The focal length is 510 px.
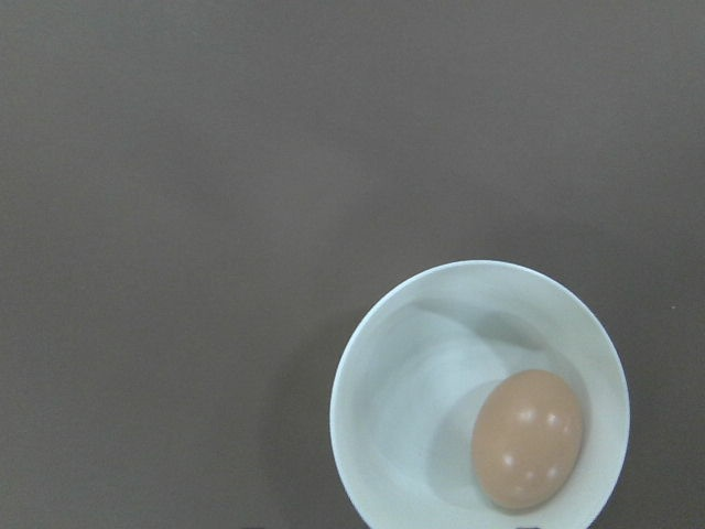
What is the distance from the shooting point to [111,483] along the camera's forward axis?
235mm

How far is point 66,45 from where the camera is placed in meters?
0.254

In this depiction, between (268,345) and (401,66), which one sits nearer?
(268,345)

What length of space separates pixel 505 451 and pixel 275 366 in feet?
0.361

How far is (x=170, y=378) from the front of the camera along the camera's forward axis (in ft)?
0.792

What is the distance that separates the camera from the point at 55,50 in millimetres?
253

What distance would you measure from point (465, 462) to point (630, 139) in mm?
191

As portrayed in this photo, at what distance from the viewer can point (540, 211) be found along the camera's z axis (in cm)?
26.7

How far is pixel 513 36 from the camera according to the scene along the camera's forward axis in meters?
0.275

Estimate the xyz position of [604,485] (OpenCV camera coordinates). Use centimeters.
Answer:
(10.0, 8.7, 20.4)

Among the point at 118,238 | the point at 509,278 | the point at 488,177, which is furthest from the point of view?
the point at 488,177

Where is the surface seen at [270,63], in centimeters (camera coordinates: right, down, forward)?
(-4.2, -10.4, 26.2)

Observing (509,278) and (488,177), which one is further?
(488,177)

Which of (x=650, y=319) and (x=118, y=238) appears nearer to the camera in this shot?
(x=118, y=238)

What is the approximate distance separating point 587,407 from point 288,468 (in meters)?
0.139

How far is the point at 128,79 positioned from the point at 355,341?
173mm

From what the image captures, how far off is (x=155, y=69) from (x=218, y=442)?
0.186 metres

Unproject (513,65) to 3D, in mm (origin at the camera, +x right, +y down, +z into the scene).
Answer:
(86, -108, 274)

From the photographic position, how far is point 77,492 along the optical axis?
0.233 meters

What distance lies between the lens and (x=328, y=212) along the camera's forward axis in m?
0.257

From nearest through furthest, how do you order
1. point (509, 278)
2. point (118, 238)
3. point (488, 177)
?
point (509, 278) < point (118, 238) < point (488, 177)

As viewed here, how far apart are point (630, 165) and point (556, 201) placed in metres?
0.047

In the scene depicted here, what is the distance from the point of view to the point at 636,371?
0.263 meters
